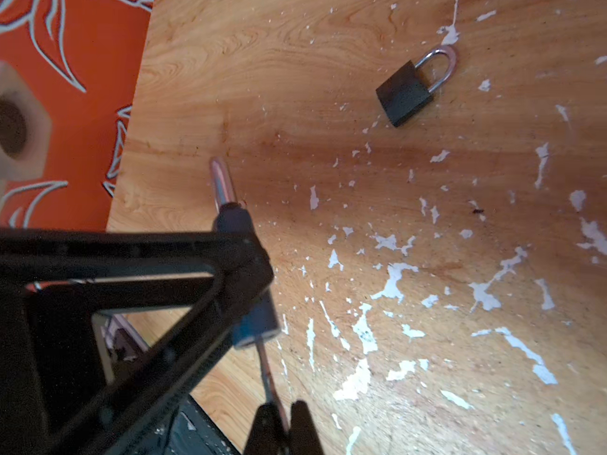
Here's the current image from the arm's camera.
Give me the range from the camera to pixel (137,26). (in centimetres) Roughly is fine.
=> 62 centimetres
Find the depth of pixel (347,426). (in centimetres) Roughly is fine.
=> 22 centimetres
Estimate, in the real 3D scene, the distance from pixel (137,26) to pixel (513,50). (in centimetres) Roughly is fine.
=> 67 centimetres
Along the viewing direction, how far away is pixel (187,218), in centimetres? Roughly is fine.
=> 40 centimetres
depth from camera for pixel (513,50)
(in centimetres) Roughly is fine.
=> 20 centimetres
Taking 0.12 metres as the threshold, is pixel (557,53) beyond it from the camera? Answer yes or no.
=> Yes
